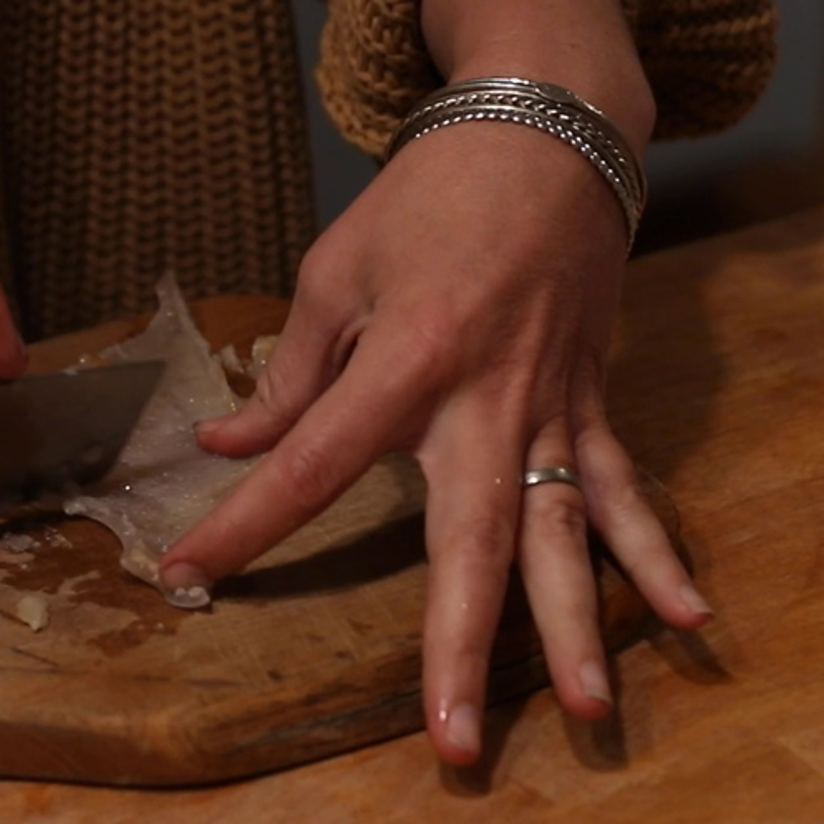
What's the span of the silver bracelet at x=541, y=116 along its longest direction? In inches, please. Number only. 2.4
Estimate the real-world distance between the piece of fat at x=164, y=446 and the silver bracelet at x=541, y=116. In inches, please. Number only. 5.4
